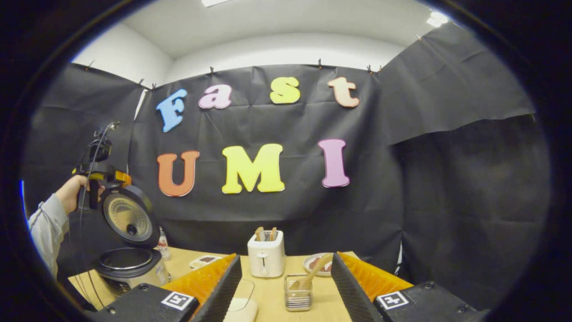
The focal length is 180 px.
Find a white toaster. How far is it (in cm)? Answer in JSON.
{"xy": [266, 255], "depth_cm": 59.8}
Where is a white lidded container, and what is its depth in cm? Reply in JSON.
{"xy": [240, 312], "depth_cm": 35.6}
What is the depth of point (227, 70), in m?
1.01
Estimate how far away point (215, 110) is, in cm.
100.8
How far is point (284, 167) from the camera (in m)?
1.01
